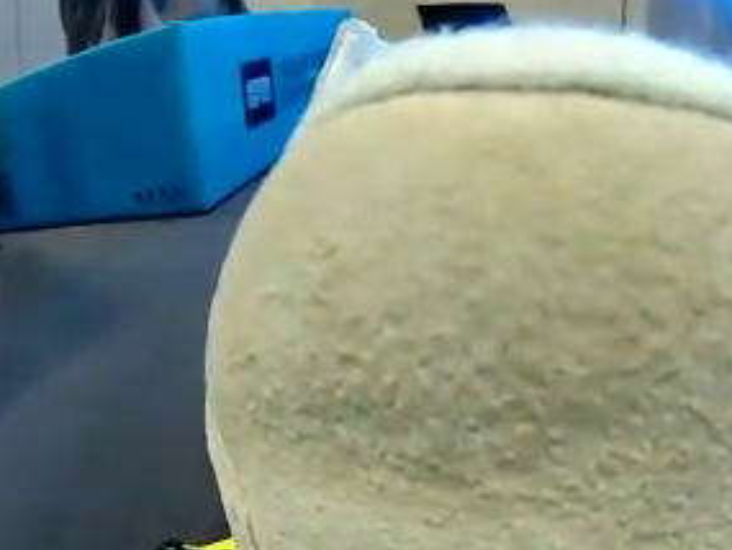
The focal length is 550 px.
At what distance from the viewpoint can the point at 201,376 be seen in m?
0.21

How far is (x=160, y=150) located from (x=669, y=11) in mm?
2107

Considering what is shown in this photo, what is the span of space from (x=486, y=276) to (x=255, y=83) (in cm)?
44.9

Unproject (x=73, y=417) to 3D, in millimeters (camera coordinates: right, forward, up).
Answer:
(-126, 198, -54)

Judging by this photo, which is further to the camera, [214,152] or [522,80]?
[214,152]

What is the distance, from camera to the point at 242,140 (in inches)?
17.13

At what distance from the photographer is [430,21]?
5.806 feet

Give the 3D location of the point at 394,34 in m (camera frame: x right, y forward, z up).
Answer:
(0.074, 2.380, 1.117)

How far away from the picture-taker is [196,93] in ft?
1.20

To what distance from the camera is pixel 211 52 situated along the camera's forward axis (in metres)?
0.38

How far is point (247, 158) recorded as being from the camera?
1.458 ft

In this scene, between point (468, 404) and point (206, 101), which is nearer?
point (468, 404)

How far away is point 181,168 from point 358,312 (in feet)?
1.23

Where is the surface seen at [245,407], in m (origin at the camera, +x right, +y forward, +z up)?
(-0.012, 0.051, -0.012)

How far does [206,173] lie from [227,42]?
105mm

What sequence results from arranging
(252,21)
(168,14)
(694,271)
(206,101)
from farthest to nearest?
(168,14), (252,21), (206,101), (694,271)

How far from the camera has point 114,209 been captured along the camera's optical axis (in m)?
0.42

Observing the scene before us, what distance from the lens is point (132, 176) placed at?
0.40 metres

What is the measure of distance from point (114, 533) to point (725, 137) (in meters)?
0.18

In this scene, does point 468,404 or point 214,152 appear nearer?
point 468,404

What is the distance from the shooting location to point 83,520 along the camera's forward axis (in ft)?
0.49

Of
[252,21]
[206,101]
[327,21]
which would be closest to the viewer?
[206,101]

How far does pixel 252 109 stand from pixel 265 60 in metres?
0.05
